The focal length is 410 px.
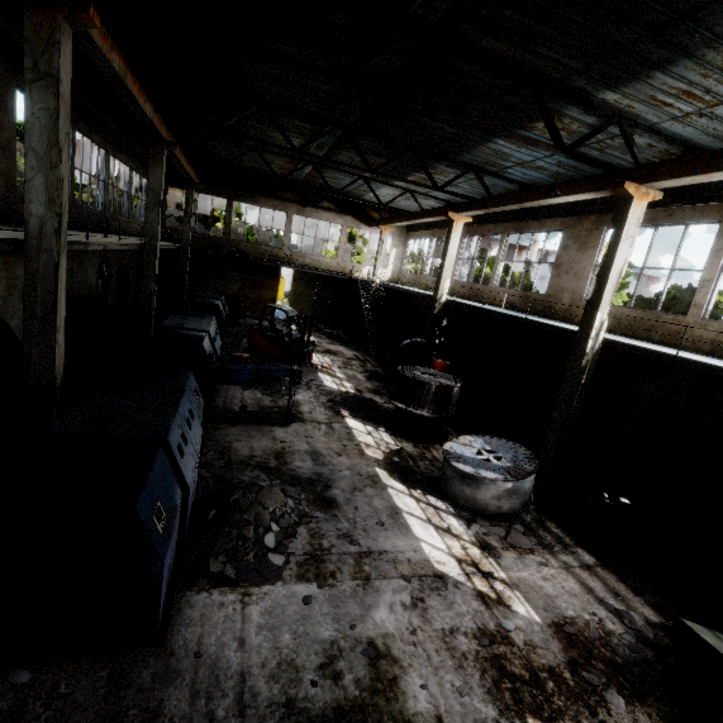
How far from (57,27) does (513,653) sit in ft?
37.3

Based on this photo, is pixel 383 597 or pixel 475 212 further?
pixel 475 212

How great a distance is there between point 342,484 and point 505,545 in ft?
11.4

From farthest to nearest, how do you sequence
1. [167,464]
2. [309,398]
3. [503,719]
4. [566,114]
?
[309,398]
[566,114]
[167,464]
[503,719]

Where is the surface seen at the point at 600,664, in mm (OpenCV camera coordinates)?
(3289, 4160, 5593)

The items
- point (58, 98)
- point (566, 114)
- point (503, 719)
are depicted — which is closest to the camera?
point (503, 719)

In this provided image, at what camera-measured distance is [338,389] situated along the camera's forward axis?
51.6 feet

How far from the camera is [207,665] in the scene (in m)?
4.57

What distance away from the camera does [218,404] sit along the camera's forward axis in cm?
1201

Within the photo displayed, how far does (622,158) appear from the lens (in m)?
13.0

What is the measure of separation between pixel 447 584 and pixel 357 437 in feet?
17.8

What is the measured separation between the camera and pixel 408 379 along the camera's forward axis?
12.3m

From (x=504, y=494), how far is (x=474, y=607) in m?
2.80

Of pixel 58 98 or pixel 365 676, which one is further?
pixel 58 98

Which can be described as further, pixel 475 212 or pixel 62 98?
pixel 475 212

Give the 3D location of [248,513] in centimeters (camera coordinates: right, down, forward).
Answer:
(-191, 258, 687)

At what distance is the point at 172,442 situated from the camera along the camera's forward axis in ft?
19.3

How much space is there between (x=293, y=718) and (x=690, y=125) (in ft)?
47.2

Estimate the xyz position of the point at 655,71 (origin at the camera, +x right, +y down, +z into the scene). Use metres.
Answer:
(6.03, -5.95, 8.33)

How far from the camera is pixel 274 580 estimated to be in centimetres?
593

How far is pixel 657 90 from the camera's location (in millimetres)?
8960

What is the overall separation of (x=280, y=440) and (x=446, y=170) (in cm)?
1437

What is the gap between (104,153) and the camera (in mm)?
17729
